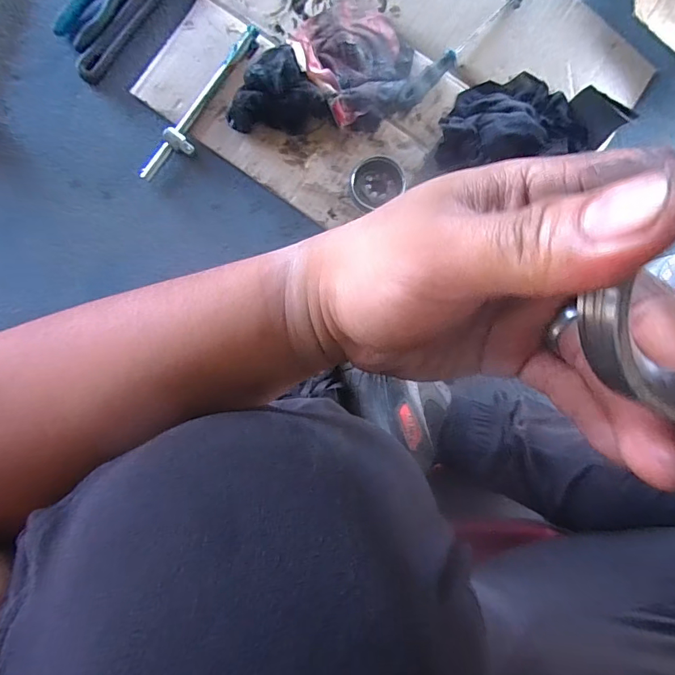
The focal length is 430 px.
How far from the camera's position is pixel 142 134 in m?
0.59

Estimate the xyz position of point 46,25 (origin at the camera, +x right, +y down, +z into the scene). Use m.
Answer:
(-0.386, -0.414, 0.573)

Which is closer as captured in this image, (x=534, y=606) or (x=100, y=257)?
(x=534, y=606)

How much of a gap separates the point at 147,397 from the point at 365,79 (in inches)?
21.98

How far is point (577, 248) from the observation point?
3.68 inches

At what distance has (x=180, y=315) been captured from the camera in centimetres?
17.0

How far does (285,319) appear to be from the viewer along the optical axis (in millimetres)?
169

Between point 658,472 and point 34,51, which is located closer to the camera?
point 658,472

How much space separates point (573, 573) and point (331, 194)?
0.51 metres

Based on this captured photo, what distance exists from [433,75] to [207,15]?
31.4 cm

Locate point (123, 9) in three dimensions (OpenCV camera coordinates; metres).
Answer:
(-0.283, -0.434, 0.574)

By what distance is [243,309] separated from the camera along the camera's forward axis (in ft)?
0.55

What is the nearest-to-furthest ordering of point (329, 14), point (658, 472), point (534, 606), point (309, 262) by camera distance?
point (658, 472) < point (309, 262) < point (534, 606) < point (329, 14)

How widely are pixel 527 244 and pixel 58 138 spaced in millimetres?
691

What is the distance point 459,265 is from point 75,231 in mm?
623

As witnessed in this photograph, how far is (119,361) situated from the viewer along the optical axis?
168mm

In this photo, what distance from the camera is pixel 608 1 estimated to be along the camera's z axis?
0.57 metres

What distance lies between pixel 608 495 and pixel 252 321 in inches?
19.12

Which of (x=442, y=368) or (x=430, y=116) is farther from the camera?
(x=430, y=116)

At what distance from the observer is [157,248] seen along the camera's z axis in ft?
1.89

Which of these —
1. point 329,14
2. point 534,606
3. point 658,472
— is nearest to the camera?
point 658,472

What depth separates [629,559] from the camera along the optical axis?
0.43 m

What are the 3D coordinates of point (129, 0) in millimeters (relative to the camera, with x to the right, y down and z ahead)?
(-275, -445, 572)
